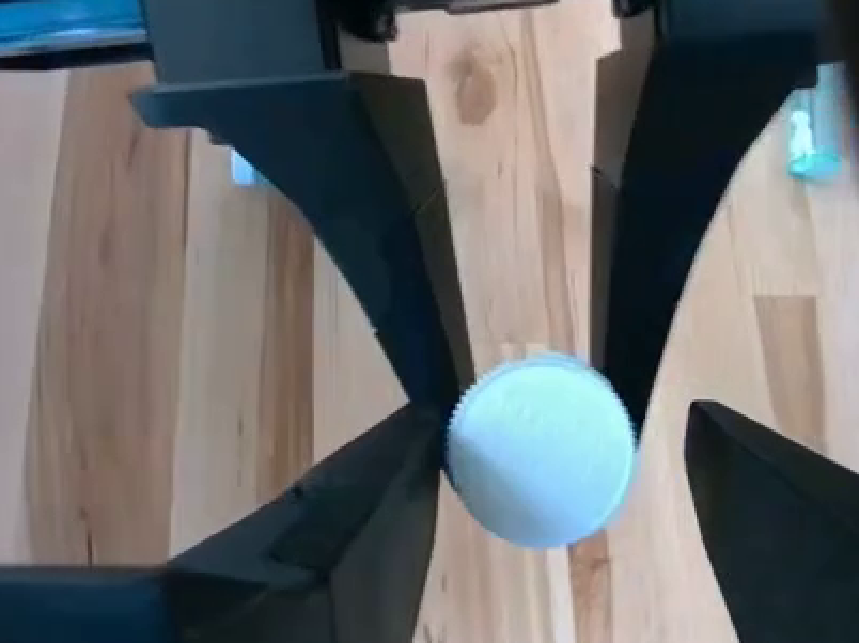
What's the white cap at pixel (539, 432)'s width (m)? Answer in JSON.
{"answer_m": 0.025}
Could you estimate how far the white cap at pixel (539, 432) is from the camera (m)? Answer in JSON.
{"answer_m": 0.094}
